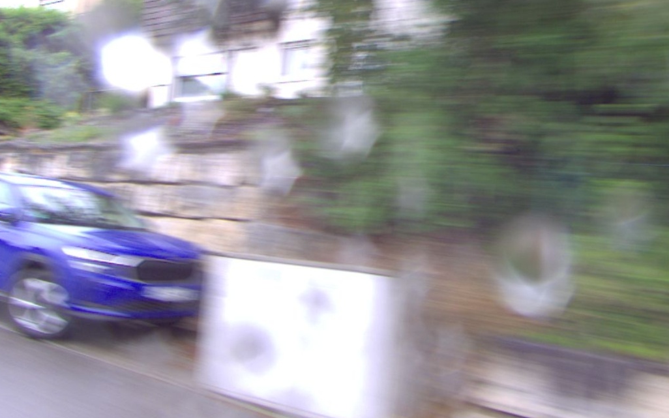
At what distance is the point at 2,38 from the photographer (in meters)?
18.9

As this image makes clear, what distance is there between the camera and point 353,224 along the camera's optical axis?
21.6 feet

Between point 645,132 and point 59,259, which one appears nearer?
point 59,259

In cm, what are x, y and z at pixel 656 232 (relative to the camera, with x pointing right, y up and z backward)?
(280, -19, -526)

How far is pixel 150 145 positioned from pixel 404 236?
19.5 feet

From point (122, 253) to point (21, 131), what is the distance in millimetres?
13016

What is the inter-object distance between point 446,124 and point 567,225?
57.6 inches

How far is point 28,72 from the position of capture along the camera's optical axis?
1928 centimetres

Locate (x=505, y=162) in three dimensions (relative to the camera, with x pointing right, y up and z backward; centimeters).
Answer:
(176, 47, -645)

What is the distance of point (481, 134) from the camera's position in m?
6.48

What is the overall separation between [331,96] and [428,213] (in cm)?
299

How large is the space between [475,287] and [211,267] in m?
3.52

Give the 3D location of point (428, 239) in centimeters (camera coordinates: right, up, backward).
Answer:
(97, -30, -653)

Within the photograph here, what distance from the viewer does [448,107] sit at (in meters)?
6.02

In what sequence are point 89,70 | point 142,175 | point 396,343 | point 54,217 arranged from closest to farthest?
point 396,343, point 54,217, point 142,175, point 89,70

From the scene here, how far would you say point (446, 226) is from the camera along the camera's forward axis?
6.46 metres

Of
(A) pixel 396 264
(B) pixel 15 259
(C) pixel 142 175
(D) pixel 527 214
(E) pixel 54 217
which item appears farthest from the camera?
(C) pixel 142 175

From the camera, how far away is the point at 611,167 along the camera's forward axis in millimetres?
7988

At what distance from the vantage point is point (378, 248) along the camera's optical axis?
22.4 feet

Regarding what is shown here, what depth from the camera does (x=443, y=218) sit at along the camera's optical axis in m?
6.25

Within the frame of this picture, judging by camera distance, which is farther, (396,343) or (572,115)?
(572,115)

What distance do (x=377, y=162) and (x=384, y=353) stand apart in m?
2.55

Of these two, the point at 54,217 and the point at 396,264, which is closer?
the point at 396,264
